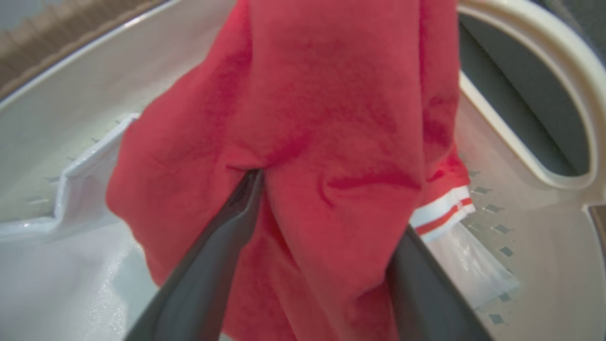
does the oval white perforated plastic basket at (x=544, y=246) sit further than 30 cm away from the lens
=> No.
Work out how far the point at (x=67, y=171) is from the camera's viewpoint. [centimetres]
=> 9.4 cm.
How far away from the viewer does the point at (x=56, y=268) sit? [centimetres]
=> 10.8 cm.
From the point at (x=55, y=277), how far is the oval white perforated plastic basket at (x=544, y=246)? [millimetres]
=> 253 mm.
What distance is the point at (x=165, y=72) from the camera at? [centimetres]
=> 9.9 cm.
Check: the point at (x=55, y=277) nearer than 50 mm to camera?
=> No.
